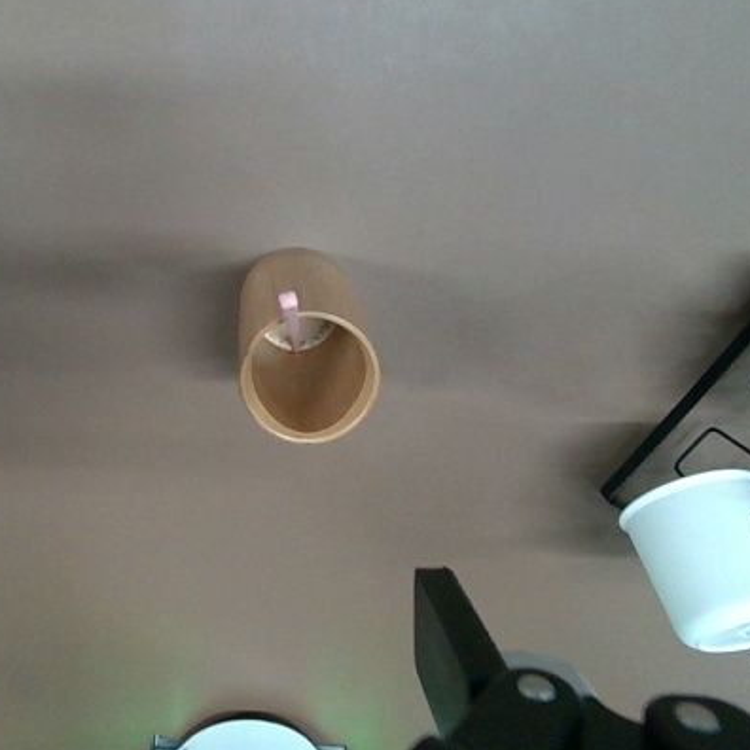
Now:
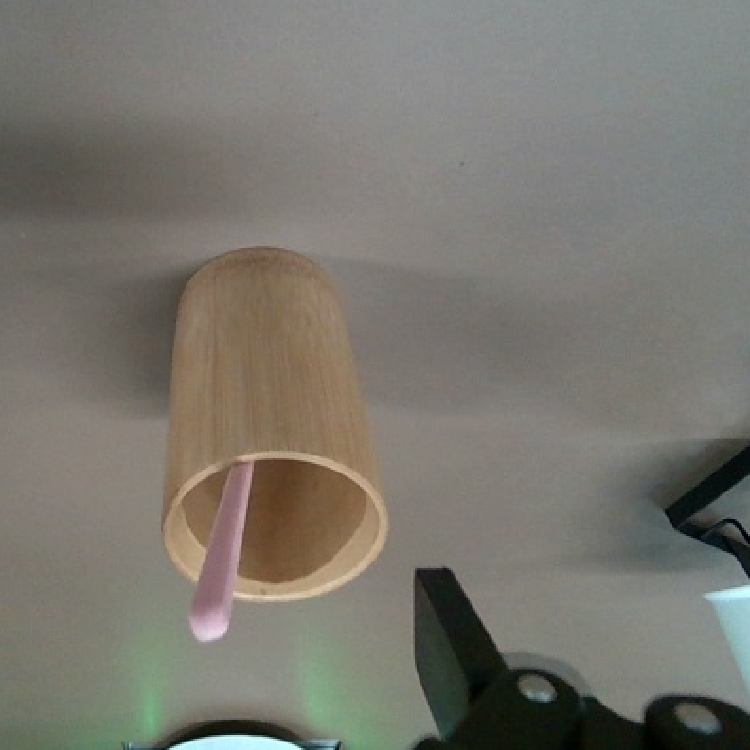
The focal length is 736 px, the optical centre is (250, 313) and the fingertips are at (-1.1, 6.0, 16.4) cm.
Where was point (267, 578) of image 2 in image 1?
[303, 429]
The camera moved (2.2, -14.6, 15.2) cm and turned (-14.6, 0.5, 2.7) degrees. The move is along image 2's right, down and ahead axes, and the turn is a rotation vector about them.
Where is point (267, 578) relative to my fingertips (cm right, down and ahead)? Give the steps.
Match in image 1: (303, 429)
Lens distortion: small
With the camera's turn undone = (303, 429) rotated by (14.6, -0.5, -2.7) degrees = (297, 238)
Disparity in y = 238 - 578 = -340 px
Pixels from centre = 238 - 313 = -75 px
Depth = (focal length * move down - pixels from centre * move ahead) / disparity = (736 * (-14.6) - (-75) * 15.2) / (-340) = (-10745.6 - (-1140)) / (-340) = -9605.6 / (-340) = 28.3 cm
Right of the camera = (x - centre x) * depth / focal length = (267 - 250) * 28.3 / 736 = 0.7 cm
Down from the camera = (y - centre y) * depth / focal length = (578 - 313) * 28.3 / 736 = 10.2 cm
Offset = (right, down, depth) - fingertips = (0.7, 10.2, 28.3) - (-1.1, 6.0, 16.4) = (1.8, 4.2, 11.9) cm
Between the fingers? no
